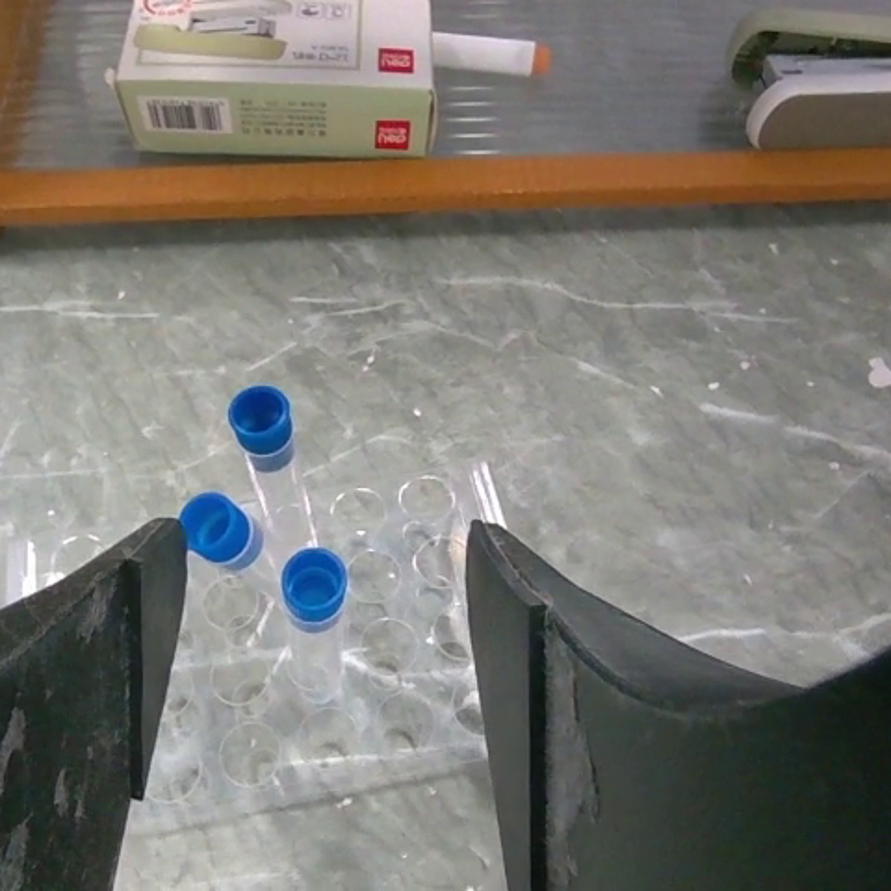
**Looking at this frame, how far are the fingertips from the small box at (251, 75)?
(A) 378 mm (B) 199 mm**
B

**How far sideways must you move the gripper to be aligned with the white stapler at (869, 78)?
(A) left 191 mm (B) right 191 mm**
B

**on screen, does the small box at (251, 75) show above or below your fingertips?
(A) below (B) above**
B

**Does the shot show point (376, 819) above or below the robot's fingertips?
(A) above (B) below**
B

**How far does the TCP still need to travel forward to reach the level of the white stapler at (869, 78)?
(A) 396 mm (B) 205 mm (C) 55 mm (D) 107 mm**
B

